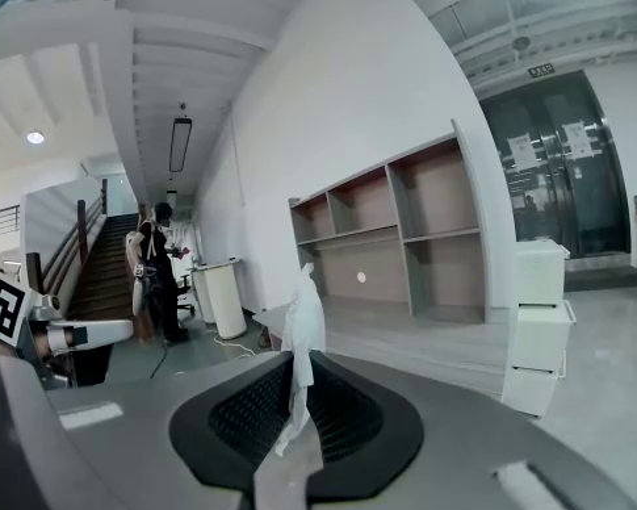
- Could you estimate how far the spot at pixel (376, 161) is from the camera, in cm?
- 81.5 centimeters
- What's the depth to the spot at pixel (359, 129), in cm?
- 83.8 centimeters
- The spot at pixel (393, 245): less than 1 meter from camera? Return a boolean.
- true
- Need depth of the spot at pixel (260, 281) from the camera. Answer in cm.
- 192.9 centimeters
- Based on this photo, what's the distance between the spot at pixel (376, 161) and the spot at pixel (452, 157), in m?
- 0.325 meters
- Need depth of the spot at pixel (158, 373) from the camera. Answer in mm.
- 1089 millimeters
